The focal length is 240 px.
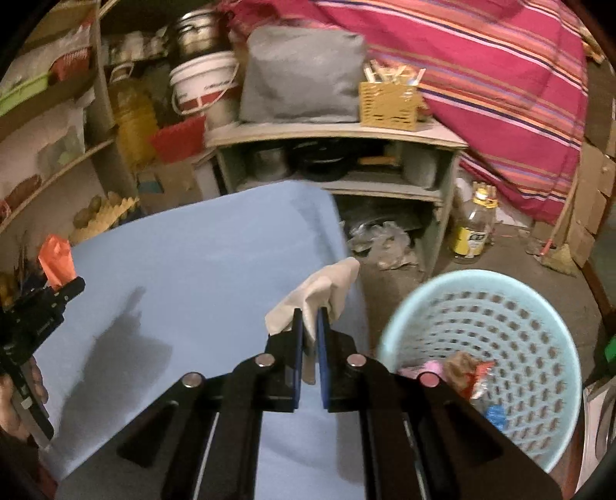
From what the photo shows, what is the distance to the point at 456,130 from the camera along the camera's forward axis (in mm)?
730

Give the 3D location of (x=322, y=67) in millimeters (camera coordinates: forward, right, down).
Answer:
(518, 37, -519)

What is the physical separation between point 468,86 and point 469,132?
0.655 feet

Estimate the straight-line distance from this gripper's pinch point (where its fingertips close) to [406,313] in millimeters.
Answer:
106

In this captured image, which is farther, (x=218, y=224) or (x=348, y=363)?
(x=218, y=224)

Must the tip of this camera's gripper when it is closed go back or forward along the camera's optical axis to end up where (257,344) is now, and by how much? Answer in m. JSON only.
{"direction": "forward", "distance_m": 0.078}

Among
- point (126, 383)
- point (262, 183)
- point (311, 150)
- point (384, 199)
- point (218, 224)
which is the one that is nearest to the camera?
point (126, 383)

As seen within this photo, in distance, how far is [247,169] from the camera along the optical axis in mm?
820

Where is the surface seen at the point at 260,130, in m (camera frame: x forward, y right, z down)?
(0.650, -0.151, -0.372)

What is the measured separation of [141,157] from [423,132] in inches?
39.35

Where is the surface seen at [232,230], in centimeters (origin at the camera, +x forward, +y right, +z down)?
(35.3, -11.8, -3.4)

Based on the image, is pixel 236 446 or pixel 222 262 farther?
pixel 222 262

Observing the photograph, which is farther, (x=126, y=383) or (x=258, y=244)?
(x=258, y=244)

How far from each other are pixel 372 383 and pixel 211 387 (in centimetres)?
5.1

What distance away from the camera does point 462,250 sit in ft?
2.765

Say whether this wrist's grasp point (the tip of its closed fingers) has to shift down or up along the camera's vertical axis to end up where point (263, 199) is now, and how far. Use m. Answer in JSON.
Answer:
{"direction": "up", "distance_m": 0.130}

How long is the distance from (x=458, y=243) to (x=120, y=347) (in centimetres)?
107.8

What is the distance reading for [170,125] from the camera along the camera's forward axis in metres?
0.821

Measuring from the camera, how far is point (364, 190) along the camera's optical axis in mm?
704

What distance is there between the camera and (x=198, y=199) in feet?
2.136

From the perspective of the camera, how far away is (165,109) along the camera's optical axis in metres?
0.797

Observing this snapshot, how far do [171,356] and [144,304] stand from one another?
10.3cm

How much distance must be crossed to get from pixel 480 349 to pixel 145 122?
4.001 feet

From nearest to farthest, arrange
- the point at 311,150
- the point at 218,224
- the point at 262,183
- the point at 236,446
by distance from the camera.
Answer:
the point at 236,446 → the point at 218,224 → the point at 311,150 → the point at 262,183

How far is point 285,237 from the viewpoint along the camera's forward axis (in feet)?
1.063

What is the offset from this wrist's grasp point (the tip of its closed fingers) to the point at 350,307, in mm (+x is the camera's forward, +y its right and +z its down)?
(128, 45, 25)

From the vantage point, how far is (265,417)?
0.502 ft
